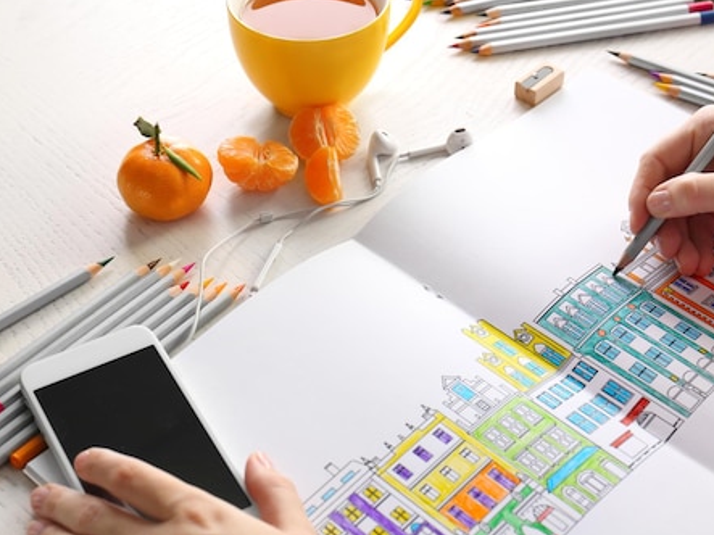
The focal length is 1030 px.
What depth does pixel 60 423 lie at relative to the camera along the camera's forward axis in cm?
63

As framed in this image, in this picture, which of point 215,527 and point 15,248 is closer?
point 215,527

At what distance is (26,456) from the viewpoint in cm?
63

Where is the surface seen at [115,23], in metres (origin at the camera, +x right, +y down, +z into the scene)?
(-0.24, -0.24, 1.01)

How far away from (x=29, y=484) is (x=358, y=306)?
24 cm

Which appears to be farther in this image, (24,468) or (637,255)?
(637,255)

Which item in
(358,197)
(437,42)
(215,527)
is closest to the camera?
(215,527)

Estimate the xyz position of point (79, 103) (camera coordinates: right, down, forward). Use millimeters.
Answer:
(-245, -145, 912)

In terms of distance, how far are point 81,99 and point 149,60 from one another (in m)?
0.08

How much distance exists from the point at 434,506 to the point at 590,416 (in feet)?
0.40

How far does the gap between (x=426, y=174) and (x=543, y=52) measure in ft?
0.71

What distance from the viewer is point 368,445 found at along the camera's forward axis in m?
0.63

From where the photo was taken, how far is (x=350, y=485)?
612 millimetres

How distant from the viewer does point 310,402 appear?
66cm

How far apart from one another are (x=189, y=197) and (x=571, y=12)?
1.40ft

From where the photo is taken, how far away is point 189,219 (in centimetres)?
80

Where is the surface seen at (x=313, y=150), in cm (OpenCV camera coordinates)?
(-4, -9, 83)

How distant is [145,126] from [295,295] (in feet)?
0.56

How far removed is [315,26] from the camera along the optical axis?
84 cm

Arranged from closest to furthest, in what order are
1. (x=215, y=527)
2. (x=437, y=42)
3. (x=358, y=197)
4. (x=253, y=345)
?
(x=215, y=527) → (x=253, y=345) → (x=358, y=197) → (x=437, y=42)

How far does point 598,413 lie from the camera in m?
0.65

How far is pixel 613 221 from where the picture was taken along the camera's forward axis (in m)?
0.78

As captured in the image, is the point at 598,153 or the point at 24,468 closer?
the point at 24,468
